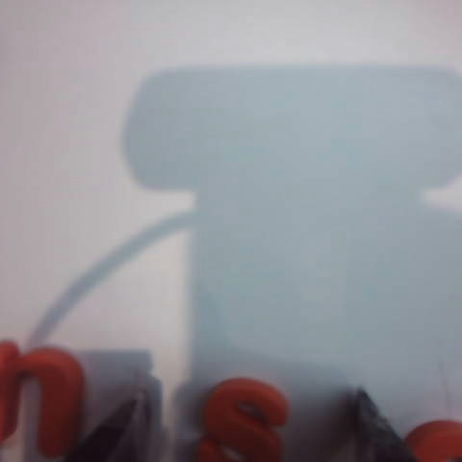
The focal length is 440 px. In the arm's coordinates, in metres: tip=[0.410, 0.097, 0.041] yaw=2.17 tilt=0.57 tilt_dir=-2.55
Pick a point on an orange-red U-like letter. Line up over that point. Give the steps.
Orange-red U-like letter: pixel (3, 368)
Going straight down, the gripper lands at: (250, 397)
Error right in the picture ~ -0.056 m
Error up in the picture ~ 0.005 m
Picture right, in the arm's axes = (cos(yaw), sin(yaw)) = (cos(2.17), sin(2.17)) = (-0.564, 0.826)
Picture up, in the arm's axes = (-sin(yaw), cos(yaw)) = (-0.826, -0.564)
Move = error right * picture right + error up * picture up = -0.056 * (-0.564, 0.826) + 0.005 * (-0.826, -0.564) = (0.027, -0.049) m
Goal = tip + move = (0.410, 0.097) + (0.027, -0.049) = (0.437, 0.048) m
Length of the move = sqrt(0.027**2 + (-0.049)**2) = 0.056 m
Lined up before the move (within 0.02 m)? 0.056 >= 0.02, so no
